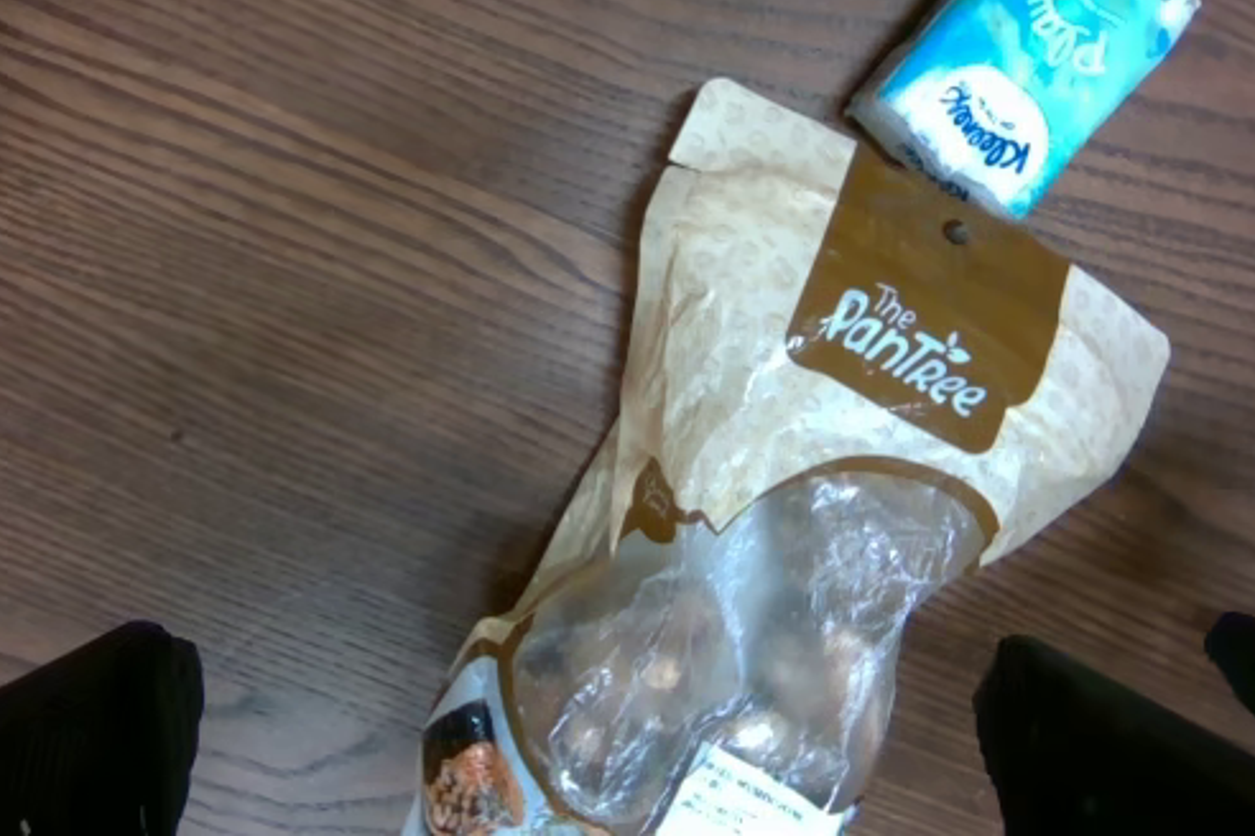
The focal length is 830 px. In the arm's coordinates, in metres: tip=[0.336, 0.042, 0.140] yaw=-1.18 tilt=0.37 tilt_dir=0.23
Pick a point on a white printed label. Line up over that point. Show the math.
White printed label: pixel (728, 783)
Where the gripper would land: (546, 450)
Error right in the picture ~ 0.047 m
Error up in the picture ~ -0.081 m
Picture right, in the arm's axes = (cos(yaw), sin(yaw)) = (cos(-1.18), sin(-1.18)) = (0.381, -0.925)
Picture up, in the arm's axes = (-sin(yaw), cos(yaw)) = (0.925, 0.381)
Move = error right * picture right + error up * picture up = 0.047 * (0.381, -0.925) + (-0.081) * (0.925, 0.381) = (-0.057, -0.074) m
Goal = tip + move = (0.336, 0.042) + (-0.057, -0.074) = (0.279, -0.032) m
Length of the move = sqrt((-0.057)**2 + (-0.074)**2) = 0.093 m
Lined up before the move (within 0.02 m)? 0.093 >= 0.02, so no
